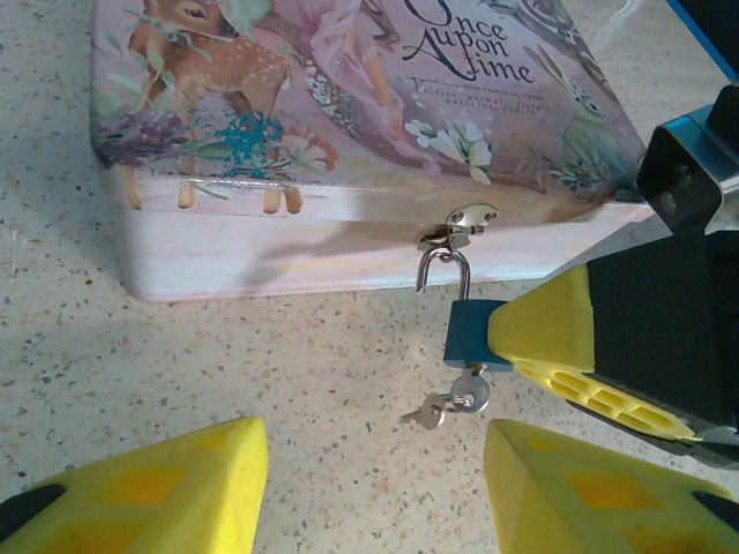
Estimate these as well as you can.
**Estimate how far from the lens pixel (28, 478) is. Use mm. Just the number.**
145

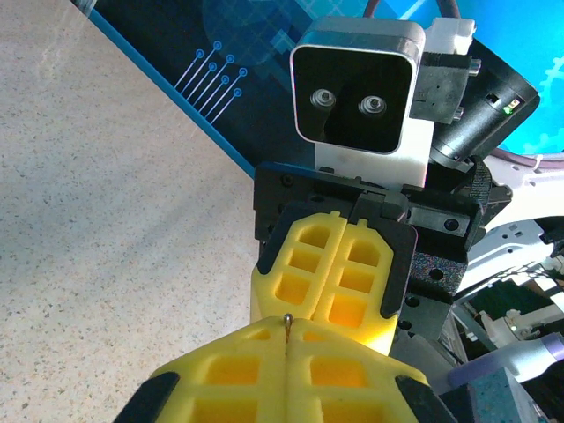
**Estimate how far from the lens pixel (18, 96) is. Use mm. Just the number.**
421

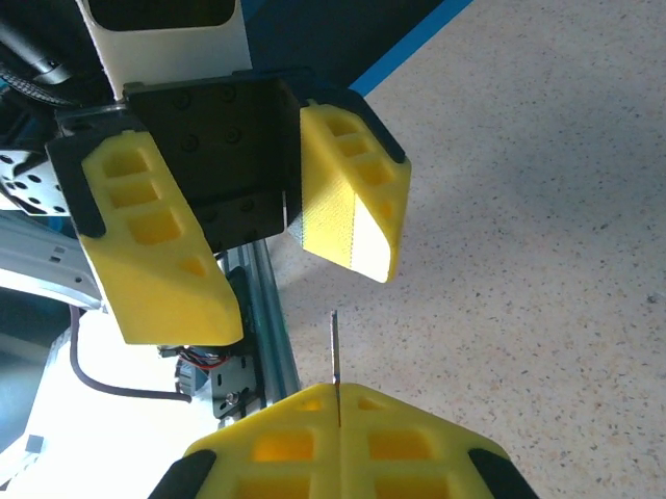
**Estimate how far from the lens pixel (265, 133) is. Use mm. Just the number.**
157

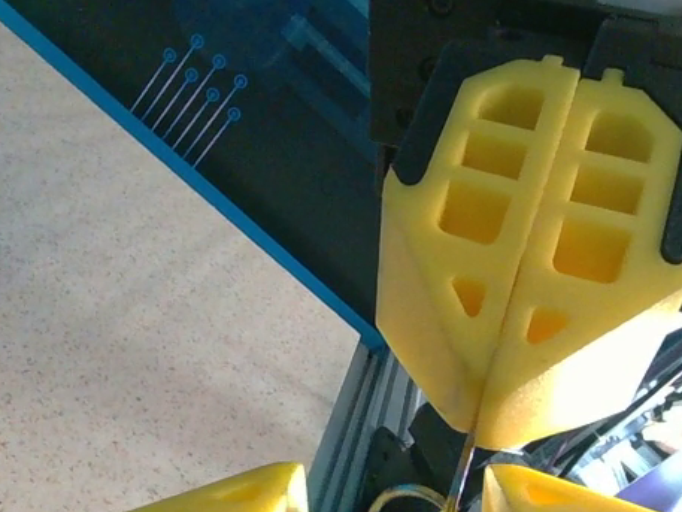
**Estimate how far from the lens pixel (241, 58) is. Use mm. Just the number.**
772

